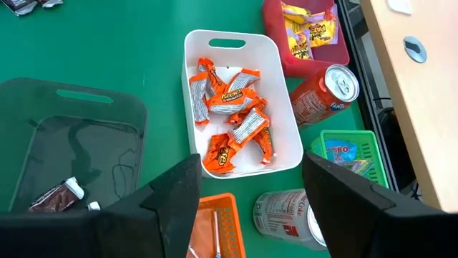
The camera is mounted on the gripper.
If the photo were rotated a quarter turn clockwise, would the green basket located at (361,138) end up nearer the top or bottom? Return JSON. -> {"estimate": "bottom"}
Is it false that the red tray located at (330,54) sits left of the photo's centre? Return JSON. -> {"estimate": "yes"}
